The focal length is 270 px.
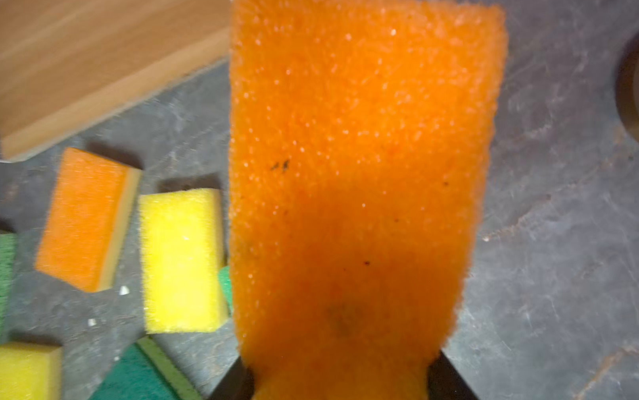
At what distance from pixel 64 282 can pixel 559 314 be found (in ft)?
1.511

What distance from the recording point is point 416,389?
87mm

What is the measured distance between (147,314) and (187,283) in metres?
0.047

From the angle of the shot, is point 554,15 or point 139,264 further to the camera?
point 139,264

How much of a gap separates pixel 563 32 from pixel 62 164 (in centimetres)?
45.4

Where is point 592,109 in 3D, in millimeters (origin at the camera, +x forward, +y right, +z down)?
(191, 212, -65)

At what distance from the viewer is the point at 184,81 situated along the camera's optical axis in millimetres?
264

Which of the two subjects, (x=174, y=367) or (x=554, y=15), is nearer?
(x=554, y=15)

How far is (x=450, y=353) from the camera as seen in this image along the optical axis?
214 mm

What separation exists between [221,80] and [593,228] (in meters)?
0.336

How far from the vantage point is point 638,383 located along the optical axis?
0.606 ft

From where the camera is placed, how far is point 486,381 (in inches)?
8.17

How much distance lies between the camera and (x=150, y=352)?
262 mm

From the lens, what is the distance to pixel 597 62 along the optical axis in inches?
7.48

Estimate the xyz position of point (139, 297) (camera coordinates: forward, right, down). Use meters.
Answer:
(0.278, -0.175, 0.089)

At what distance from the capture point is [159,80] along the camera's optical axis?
258 mm

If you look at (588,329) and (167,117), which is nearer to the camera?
(588,329)

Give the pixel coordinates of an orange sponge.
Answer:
(357, 135)
